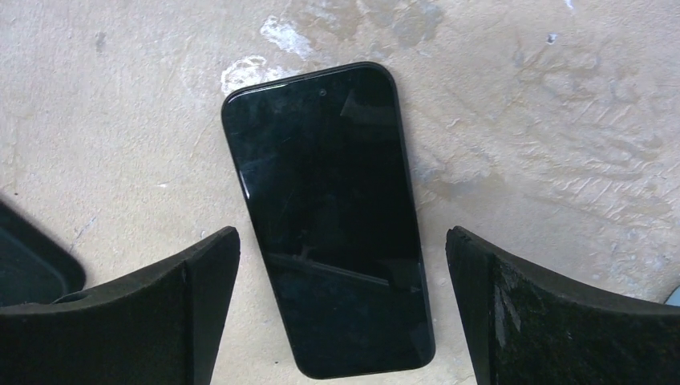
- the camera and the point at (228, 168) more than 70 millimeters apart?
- Yes
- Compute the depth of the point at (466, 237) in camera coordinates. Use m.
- 0.130 meters
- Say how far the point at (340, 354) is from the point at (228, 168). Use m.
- 0.106 meters
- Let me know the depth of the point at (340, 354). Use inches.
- 6.9 inches
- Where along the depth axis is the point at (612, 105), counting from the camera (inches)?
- 5.5 inches
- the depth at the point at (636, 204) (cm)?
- 15.1 centimeters
